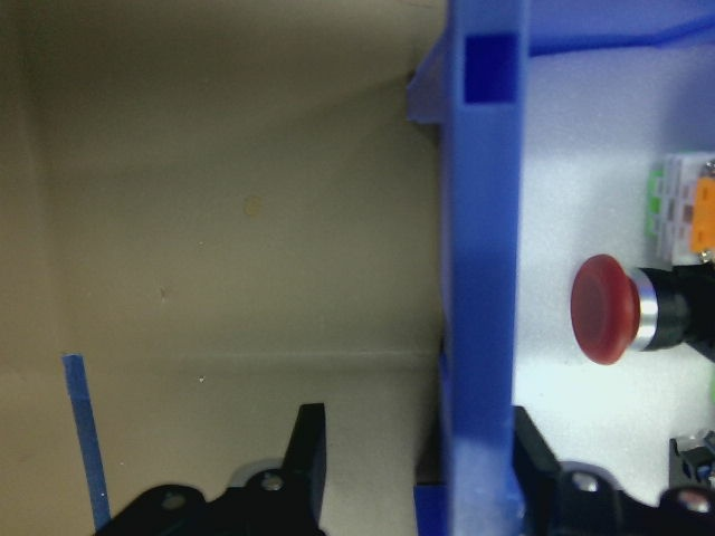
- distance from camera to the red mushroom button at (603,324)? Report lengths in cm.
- About 17.3cm from the camera.
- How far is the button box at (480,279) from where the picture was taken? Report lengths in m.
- I'd estimate 0.091m.
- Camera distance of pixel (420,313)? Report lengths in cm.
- Close to 23.6cm.
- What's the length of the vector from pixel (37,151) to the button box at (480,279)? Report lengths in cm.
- 21.7cm
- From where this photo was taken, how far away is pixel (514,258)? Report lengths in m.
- I'd estimate 0.090m.
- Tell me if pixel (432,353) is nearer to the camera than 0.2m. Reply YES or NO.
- NO.
